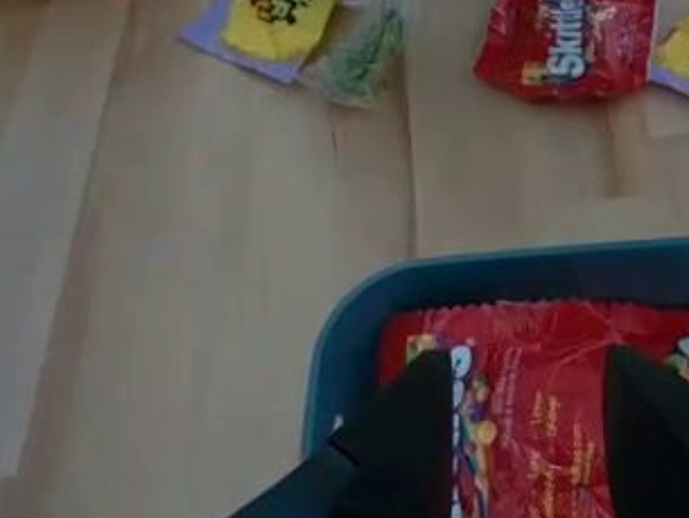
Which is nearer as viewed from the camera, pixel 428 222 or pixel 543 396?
pixel 543 396

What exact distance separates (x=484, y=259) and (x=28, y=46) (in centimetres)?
29.0

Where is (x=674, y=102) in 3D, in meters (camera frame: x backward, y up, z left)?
(-0.275, 0.061, -0.130)

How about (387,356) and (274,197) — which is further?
(274,197)

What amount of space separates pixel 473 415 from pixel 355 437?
0.107 meters

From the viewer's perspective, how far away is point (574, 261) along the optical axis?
0.187 meters

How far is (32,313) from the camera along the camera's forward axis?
293 millimetres

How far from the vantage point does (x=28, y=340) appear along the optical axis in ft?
0.940

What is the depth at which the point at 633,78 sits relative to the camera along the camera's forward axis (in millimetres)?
279

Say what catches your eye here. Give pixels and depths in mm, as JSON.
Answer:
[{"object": "blue-grey tray", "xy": [367, 304], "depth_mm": 195}, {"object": "red packet", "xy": [565, 28], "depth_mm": 291}]

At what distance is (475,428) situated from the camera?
0.575 ft

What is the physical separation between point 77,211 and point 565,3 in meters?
0.219

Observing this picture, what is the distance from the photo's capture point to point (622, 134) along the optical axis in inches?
10.73

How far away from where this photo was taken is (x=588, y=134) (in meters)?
0.276

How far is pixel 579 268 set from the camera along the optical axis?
18.9 cm

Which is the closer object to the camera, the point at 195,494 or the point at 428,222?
the point at 195,494

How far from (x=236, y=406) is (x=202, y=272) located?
57 mm

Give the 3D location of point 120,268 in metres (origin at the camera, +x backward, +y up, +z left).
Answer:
(-0.295, -0.003, 0.084)
